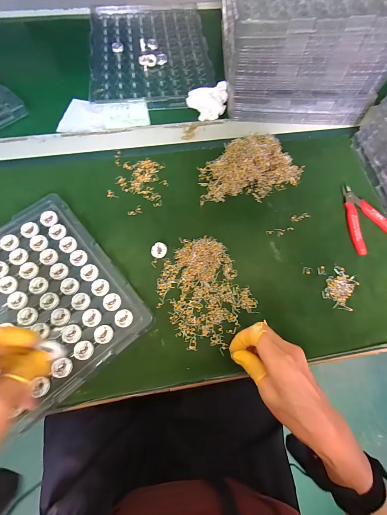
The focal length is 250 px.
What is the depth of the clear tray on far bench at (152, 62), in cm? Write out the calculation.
Edge pixels: (90, 63), (212, 63)
True size ≈ 27.4 cm
Size in pixels = 212 − 90 = 122 px
Distance = focal length × true size ÷ size in pixels = 250 × 27.4 ÷ 122 = 56.1 cm
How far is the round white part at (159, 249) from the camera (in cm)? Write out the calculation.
Edge pixels: (159, 241), (159, 259)
True size ≈ 2.6 cm
Size in pixels = 259 − 241 = 18 px
Distance = focal length × true size ÷ size in pixels = 250 × 2.6 ÷ 18 = 36.1 cm
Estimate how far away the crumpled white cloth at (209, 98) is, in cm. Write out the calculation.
Edge pixels: (185, 100), (227, 100)
True size ≈ 8.0 cm
Size in pixels = 227 − 185 = 42 px
Distance = focal length × true size ÷ size in pixels = 250 × 8.0 ÷ 42 = 47.6 cm
